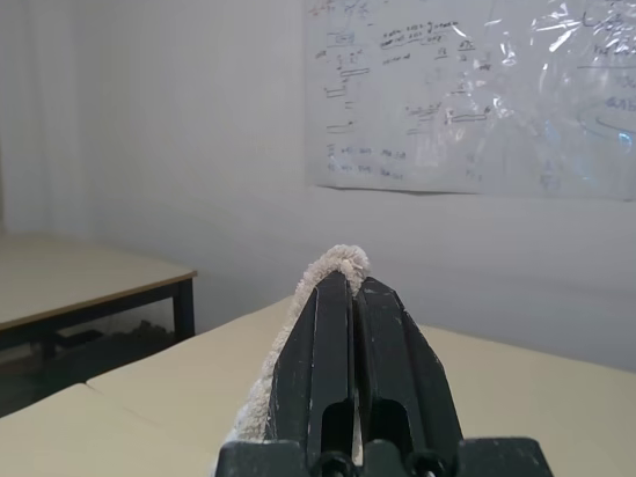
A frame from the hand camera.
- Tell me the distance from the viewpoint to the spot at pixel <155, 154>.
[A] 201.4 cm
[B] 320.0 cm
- A
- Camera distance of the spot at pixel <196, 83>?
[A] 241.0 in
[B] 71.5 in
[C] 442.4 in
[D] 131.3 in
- B
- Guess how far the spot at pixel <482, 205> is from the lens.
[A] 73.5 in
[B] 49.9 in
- B
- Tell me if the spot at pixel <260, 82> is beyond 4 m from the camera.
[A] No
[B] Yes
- A
